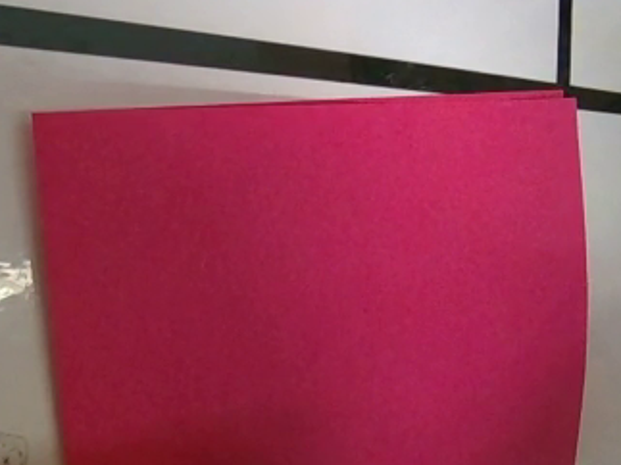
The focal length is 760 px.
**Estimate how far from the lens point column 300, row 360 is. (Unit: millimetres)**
101

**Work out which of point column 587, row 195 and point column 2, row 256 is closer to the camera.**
point column 2, row 256

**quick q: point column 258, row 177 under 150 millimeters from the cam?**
Yes

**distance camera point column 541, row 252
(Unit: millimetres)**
133

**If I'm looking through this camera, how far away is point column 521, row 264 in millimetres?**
130

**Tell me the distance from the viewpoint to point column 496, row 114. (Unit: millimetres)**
123

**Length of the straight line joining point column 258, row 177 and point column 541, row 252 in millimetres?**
60

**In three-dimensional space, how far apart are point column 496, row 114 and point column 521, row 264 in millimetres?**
26

